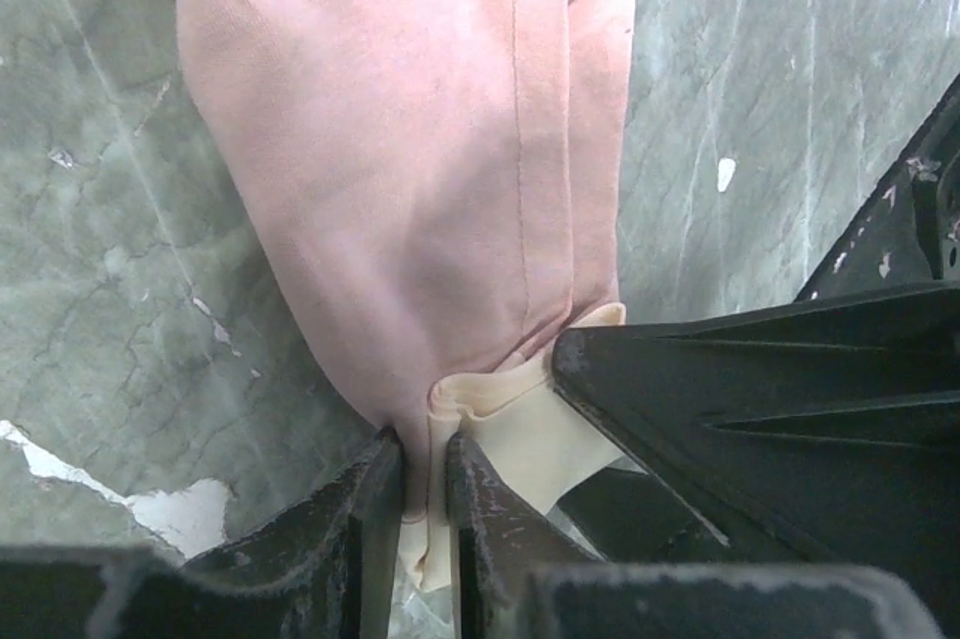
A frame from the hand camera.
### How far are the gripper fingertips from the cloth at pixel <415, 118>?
0.069 m

